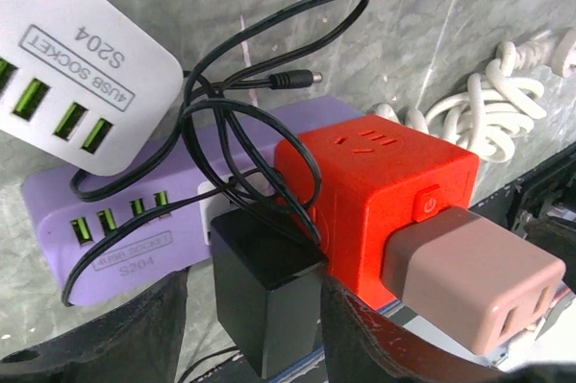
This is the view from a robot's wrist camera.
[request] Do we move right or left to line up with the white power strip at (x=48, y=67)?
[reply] left
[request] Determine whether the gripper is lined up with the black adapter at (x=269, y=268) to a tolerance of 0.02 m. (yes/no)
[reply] yes
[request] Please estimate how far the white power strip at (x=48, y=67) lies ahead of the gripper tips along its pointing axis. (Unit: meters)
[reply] 0.030 m
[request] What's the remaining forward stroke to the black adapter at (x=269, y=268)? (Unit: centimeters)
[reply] 0.9 cm
